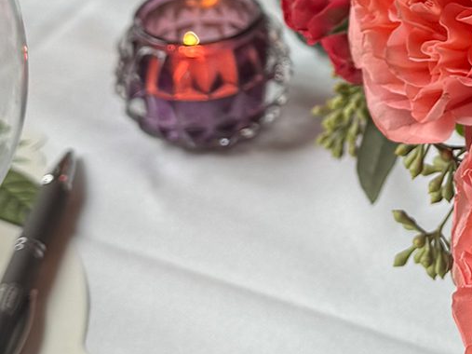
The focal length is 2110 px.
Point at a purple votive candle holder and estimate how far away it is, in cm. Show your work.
Position in the image: (202, 67)
Endpoints: (119, 59), (289, 75)
Apparent size = √((289 − 119)² + (75 − 59)²) = 171 px
Physical size ≈ 7.0 cm
Distance from the camera = focal length × physical size ÷ apparent size = 2110 × 7.0 ÷ 171 = 86.4 cm
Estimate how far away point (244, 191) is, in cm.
85.9
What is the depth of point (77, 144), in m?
0.88
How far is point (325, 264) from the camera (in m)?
0.82
